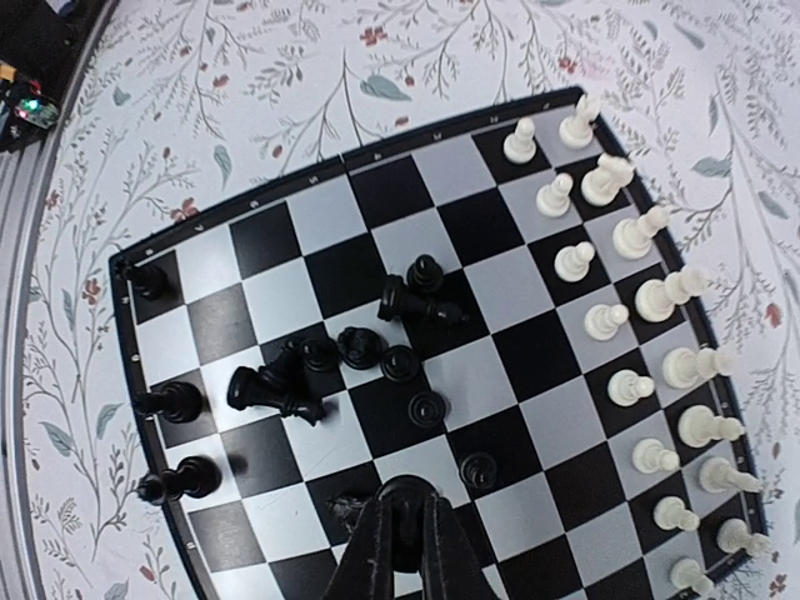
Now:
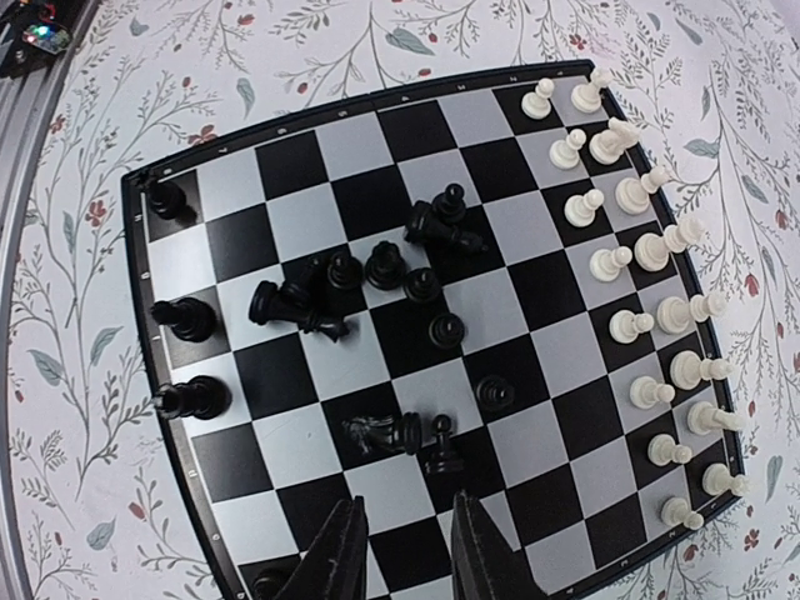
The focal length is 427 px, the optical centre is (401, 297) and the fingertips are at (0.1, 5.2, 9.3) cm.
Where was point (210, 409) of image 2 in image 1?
[201, 489]
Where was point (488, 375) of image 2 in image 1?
[473, 452]
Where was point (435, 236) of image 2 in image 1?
[409, 312]
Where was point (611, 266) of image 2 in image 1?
[607, 326]
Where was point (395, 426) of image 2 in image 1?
[375, 509]
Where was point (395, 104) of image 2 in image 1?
[367, 164]
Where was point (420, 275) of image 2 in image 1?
[392, 357]
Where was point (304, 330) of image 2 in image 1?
[282, 414]
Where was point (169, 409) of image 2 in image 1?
[153, 497]
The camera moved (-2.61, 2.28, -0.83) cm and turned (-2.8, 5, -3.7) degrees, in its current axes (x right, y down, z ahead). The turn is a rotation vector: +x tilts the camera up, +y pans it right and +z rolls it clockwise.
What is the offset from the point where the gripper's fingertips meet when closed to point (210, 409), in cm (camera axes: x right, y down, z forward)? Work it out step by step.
In image 1: (201, 489)
Lens distortion: too large to triangulate
Depth by eye ≈ 16.4 cm
Right of the camera ≈ -8.1 cm
Down from the camera ≈ 4.7 cm
From the fingertips = (right, down, depth) − fingertips = (-8.1, 4.7, 16.4) − (0.1, 5.2, 9.3) = (-8.2, -0.5, 7.1) cm
Would closing now pinch that exact spot? no
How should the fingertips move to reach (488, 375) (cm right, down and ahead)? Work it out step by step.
In image 1: (473, 452)
Lens distortion: small
With the camera's turn undone = (473, 452) rotated by (2.8, -5, 3.7) degrees = (425, 430)
Parallax in x = 425 − 488 = -63 px
Pixels from centre = 425 − 401 = 24 px
Depth = (focal length × move right − pixels from centre × move ahead) / parallax = (427 × (-2.61) − 24 × (-0.83)) / (-63) = (-1114.47 − (-19.92)) / (-63) = -1094.55 / (-63) = 17.4 cm
Right of the camera ≈ 3.6 cm
Down from the camera ≈ 3.3 cm
From the fingertips = (right, down, depth) − fingertips = (3.6, 3.3, 17.4) − (0.1, 5.2, 9.3) = (3.5, -1.9, 8.1) cm
Would closing now pinch that exact spot? no
